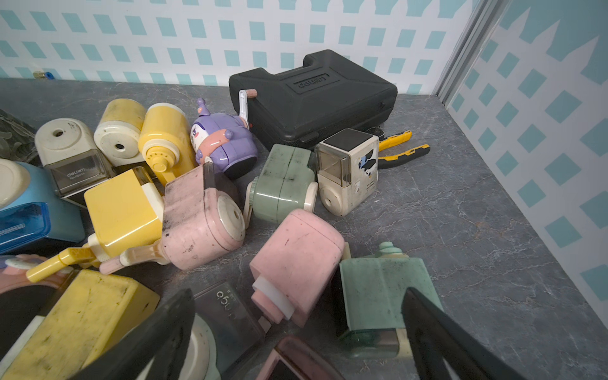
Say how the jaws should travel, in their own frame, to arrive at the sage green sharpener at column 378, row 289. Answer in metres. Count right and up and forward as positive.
[+0.062, -0.056, +0.055]
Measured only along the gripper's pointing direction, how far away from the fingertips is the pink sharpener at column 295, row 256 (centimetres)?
5.7
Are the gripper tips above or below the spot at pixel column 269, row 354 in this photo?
Above.
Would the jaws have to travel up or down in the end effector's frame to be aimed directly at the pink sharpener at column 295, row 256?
down
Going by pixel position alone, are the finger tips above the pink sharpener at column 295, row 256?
No.
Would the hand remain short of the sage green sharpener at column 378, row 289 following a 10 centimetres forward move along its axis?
No.
